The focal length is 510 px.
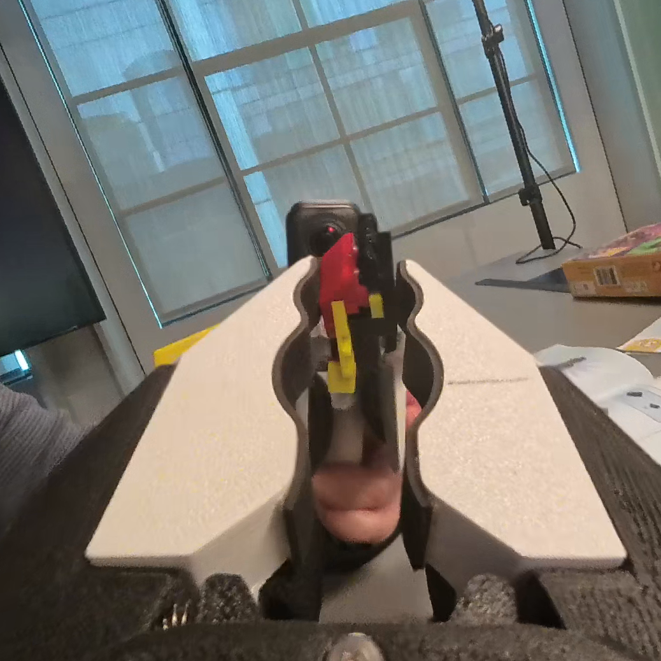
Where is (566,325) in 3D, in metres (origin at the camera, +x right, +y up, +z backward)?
(0.246, 0.006, -0.519)

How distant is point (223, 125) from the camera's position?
3.114m

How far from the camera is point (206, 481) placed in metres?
0.076

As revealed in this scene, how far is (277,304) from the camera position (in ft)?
0.374

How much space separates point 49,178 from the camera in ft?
9.563

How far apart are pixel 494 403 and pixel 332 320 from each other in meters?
0.058

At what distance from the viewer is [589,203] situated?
3.437 meters

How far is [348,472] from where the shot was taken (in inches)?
9.25

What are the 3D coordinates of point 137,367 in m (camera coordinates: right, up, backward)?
(-1.103, -0.209, -3.036)

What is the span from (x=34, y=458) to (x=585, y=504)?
418 millimetres

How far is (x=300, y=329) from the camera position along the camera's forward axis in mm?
105

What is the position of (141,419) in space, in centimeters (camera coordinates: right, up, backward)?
(-3.1, -1.4, -8.7)

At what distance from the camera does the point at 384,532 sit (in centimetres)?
24.0

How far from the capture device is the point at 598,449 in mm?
77
